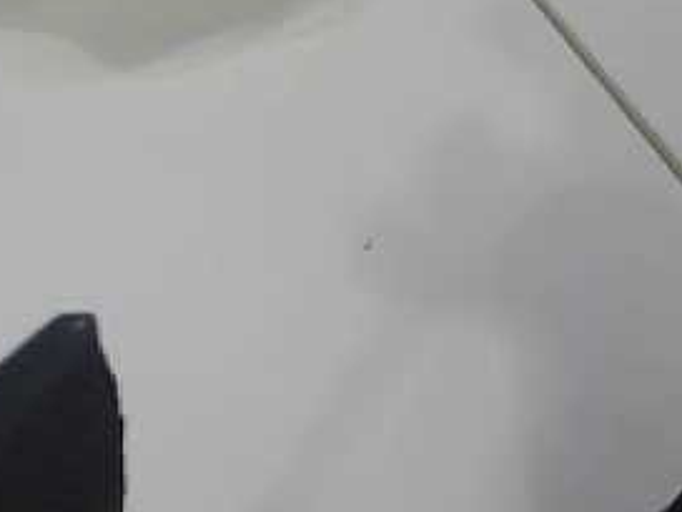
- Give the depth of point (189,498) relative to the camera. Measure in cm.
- approx. 41.1 centimeters
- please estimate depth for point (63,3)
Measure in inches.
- approx. 18.9 inches
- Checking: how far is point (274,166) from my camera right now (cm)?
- approx. 45.7 centimeters
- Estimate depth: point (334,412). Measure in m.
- approx. 0.422 meters
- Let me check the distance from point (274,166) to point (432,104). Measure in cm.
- approx. 6.6 centimeters
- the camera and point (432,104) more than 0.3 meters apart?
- yes
